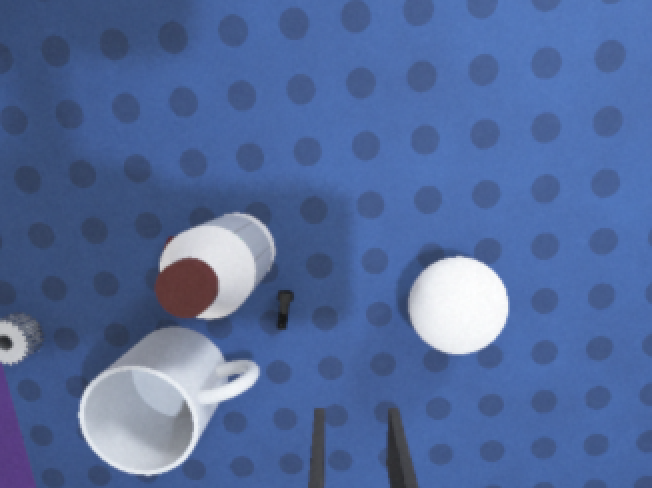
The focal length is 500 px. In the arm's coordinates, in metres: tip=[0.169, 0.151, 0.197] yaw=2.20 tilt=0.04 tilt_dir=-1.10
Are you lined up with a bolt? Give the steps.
Bolt: at (285, 307)
Spot straight below the gripper: (357, 266)
Offset right in the picture ≈ -0.054 m
Offset up in the picture ≈ -0.030 m
Picture right, in the arm's axes = (cos(yaw), sin(yaw)) = (cos(2.20), sin(2.20)) = (-0.589, 0.808)
Picture up, in the arm's axes = (-sin(yaw), cos(yaw)) = (-0.808, -0.589)
Move = offset right × picture right + offset up × picture up = -0.054 × (-0.589, 0.808) + (-0.030) × (-0.808, -0.589) = (0.056, -0.026) m
Goal = tip + move = (0.169, 0.151) + (0.056, -0.026) = (0.225, 0.125) m
Distance to move = √(0.056² + (-0.026)²) = 0.062 m
Lined up (within 0.02 m)? 0.062 ≥ 0.02, so no
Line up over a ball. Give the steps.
Ball: at (459, 305)
Spot straight below the gripper: (357, 266)
Offset right in the picture ≈ 0.064 m
Offset up in the picture ≈ -0.011 m
Picture right, in the arm's axes = (cos(yaw), sin(yaw)) = (cos(2.20), sin(2.20)) = (-0.589, 0.808)
Picture up, in the arm's axes = (-sin(yaw), cos(yaw)) = (-0.808, -0.589)
Move = offset right × picture right + offset up × picture up = 0.064 × (-0.589, 0.808) + (-0.011) × (-0.808, -0.589) = (-0.029, 0.058) m
Goal = tip + move = (0.169, 0.151) + (-0.029, 0.058) = (0.140, 0.209) m
Distance to move = √((-0.029)² + 0.058²) = 0.065 m
Lined up before moving (within 0.02 m)? 0.065 ≥ 0.02, so no
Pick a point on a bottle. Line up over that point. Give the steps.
Bottle: at (215, 267)
Spot straight below the gripper: (357, 266)
Offset right in the picture ≈ -0.077 m
Offset up in the picture ≈ 0.021 m
Picture right, in the arm's axes = (cos(yaw), sin(yaw)) = (cos(2.20), sin(2.20)) = (-0.589, 0.808)
Picture up, in the arm's axes = (-sin(yaw), cos(yaw)) = (-0.808, -0.589)
Move = offset right × picture right + offset up × picture up = -0.077 × (-0.589, 0.808) + 0.021 × (-0.808, -0.589) = (0.028, -0.075) m
Goal = tip + move = (0.169, 0.151) + (0.028, -0.075) = (0.197, 0.076) m
Distance to move = √(0.028² + (-0.075)²) = 0.080 m
Lined up before moving (within 0.02 m)? 0.080 ≥ 0.02, so no
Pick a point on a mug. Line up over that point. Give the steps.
Mug: at (155, 411)
Spot straight below the gripper: (357, 266)
Offset right in the picture ≈ -0.163 m
Offset up in the picture ≈ -0.120 m
Picture right, in the arm's axes = (cos(yaw), sin(yaw)) = (cos(2.20), sin(2.20)) = (-0.589, 0.808)
Picture up, in the arm's axes = (-sin(yaw), cos(yaw)) = (-0.808, -0.589)
Move = offset right × picture right + offset up × picture up = -0.163 × (-0.589, 0.808) + (-0.120) × (-0.808, -0.589) = (0.193, -0.061) m
Goal = tip + move = (0.169, 0.151) + (0.193, -0.061) = (0.362, 0.090) m
Distance to move = √(0.193² + (-0.061)²) = 0.202 m
Lined up before moving (within 0.02 m)? 0.202 ≥ 0.02, so no
